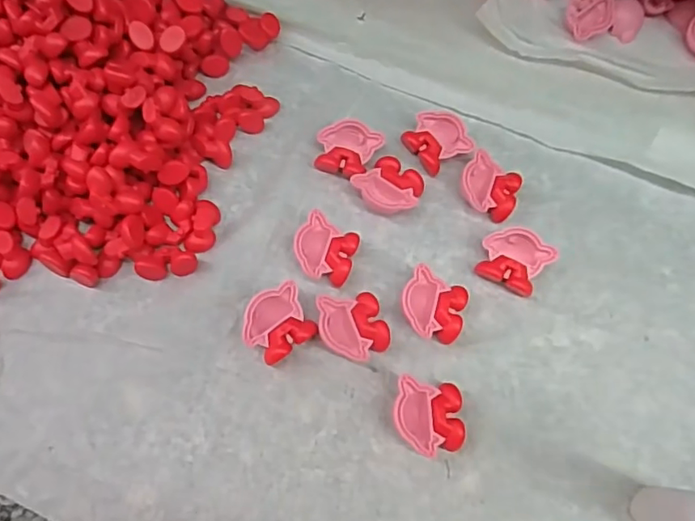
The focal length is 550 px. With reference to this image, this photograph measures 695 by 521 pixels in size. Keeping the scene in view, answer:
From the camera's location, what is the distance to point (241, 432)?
0.270 metres

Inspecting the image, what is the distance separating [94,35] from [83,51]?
0.042 feet

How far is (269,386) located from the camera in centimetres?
27.9

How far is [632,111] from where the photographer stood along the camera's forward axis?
34.0cm

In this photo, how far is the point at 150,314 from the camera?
28.8cm

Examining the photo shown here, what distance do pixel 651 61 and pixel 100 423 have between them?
382mm

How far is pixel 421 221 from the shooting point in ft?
1.050

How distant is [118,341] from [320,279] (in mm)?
110

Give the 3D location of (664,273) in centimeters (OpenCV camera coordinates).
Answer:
(18.0, 0.7, 31.8)

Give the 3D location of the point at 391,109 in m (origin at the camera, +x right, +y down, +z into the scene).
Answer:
(0.028, -0.096, 0.347)

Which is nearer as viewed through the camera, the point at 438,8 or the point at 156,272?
the point at 156,272

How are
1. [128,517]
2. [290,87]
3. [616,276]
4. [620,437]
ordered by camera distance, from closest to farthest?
[128,517] → [620,437] → [616,276] → [290,87]

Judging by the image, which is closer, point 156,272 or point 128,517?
point 128,517

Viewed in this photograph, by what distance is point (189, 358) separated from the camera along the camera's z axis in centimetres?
27.8

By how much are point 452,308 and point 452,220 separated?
0.061m

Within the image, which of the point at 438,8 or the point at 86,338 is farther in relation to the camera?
the point at 438,8

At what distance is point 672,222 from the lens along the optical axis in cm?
32.9

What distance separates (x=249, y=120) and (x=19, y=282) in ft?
0.519

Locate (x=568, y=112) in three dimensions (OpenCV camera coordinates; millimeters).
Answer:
(136, -92, 342)

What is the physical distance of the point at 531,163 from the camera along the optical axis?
339mm

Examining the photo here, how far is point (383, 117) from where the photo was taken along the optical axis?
0.344 meters

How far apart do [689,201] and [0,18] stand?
0.411m

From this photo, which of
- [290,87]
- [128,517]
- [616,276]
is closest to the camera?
[128,517]
